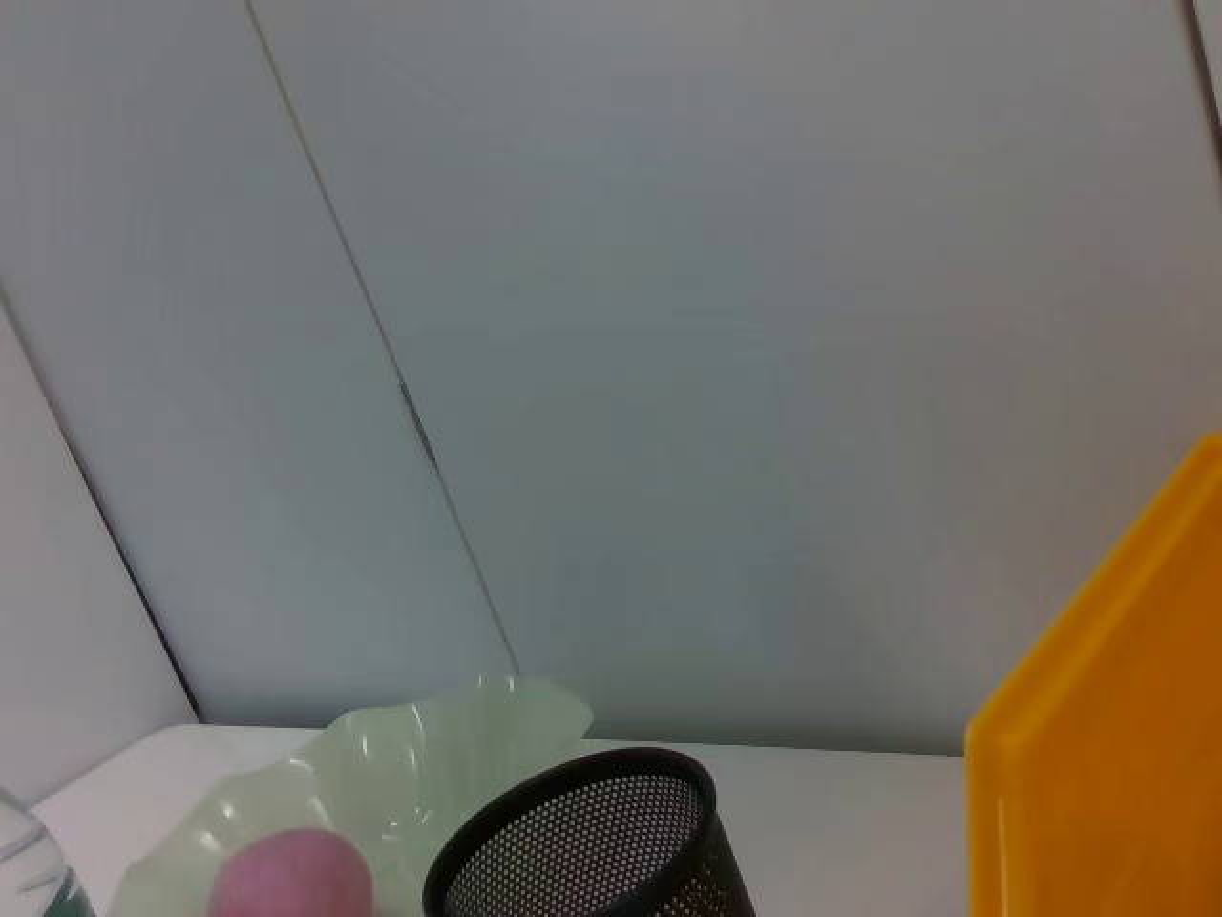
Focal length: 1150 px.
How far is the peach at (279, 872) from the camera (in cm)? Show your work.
Real size ≈ 5.9 cm
Opposite edges: (218, 872), (367, 872)
Size in the image = 367 − 218 = 149 px
Depth = focal length × real size ÷ size in the image = 1150 × 5.9 ÷ 149 = 45.5 cm
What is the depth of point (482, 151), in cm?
51.9
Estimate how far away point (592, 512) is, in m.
0.57
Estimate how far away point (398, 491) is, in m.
0.66
